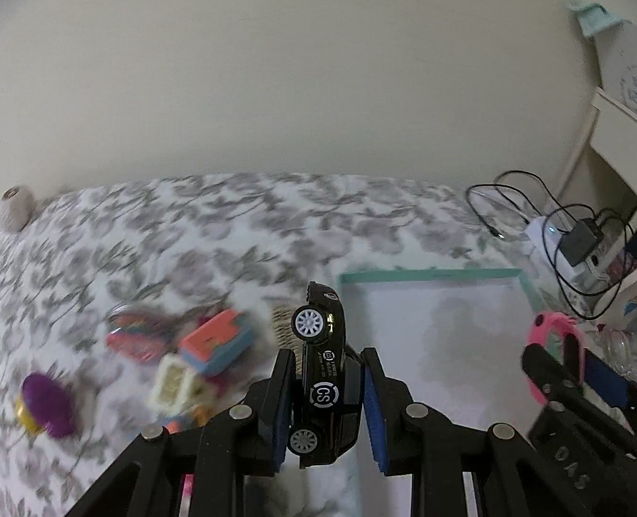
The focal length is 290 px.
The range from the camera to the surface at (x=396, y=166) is 47.9 cm.
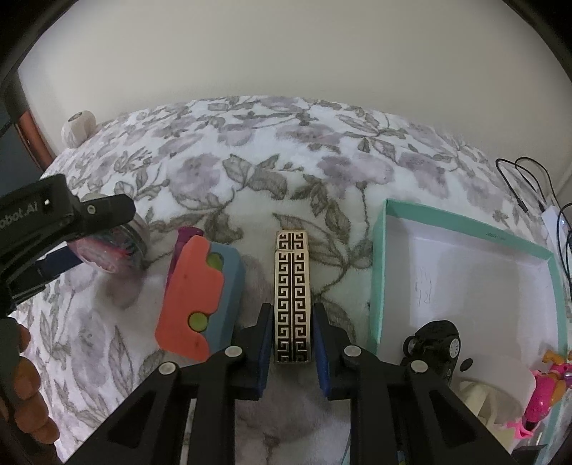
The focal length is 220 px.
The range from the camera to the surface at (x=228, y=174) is 19.1 cm.
